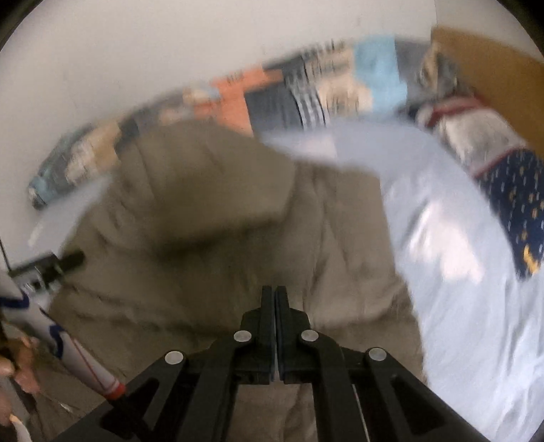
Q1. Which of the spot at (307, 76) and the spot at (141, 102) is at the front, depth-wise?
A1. The spot at (307, 76).

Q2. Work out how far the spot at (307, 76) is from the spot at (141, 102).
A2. 0.878 meters.

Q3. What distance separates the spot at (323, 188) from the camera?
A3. 0.244 meters.

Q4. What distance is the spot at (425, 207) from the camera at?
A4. 0.270 meters.

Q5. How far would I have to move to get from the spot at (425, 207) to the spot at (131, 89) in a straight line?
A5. 1.271 meters.

